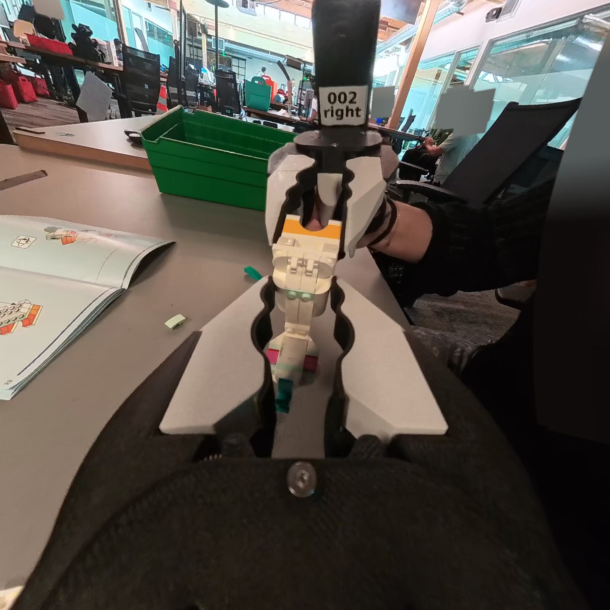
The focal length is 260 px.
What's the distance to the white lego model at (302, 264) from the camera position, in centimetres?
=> approximately 12.6 centimeters
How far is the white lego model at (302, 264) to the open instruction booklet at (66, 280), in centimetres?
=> approximately 26.7 centimeters
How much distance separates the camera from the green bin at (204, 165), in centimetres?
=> approximately 44.7 centimeters
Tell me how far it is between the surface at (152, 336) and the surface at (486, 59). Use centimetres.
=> approximately 723.5 centimeters
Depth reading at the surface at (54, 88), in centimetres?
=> approximately 473.1 centimeters
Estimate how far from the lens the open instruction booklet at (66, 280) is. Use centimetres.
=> approximately 25.3 centimeters
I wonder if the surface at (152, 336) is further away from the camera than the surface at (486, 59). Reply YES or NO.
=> NO
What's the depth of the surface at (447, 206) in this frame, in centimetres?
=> approximately 32.9 centimeters
